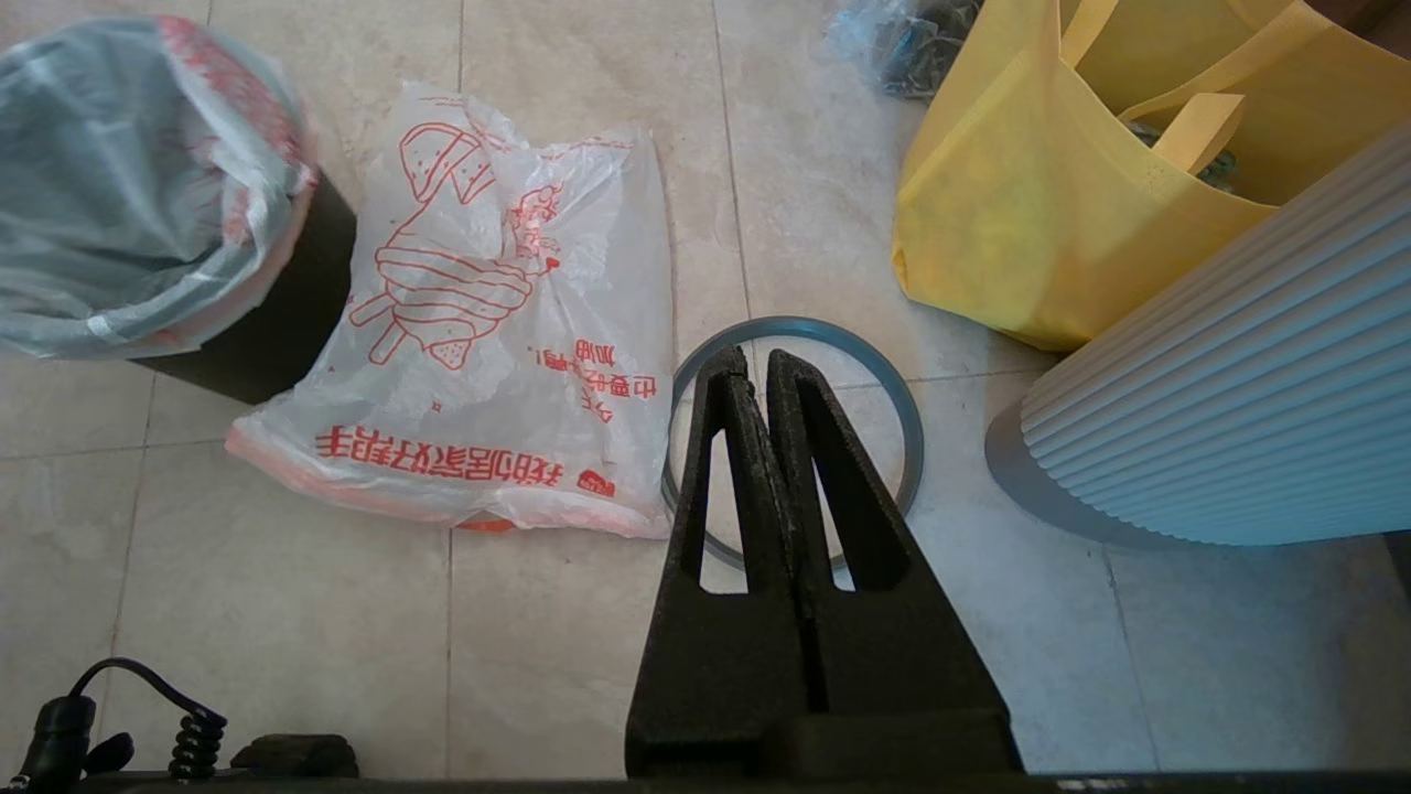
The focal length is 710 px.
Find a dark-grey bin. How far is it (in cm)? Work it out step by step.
Pixel: (280, 331)
Edges: (200, 386), (354, 236)
Apparent size = sqrt((354 - 200)^2 + (386 - 236)^2) = 215 px
Real size: about 17.8 cm
Distance from the camera = focal length * real size / apparent size = 710 * 17.8 / 215 = 58.8 cm
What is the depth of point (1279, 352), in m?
0.348
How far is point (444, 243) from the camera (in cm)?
66.4
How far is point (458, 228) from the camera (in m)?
0.673
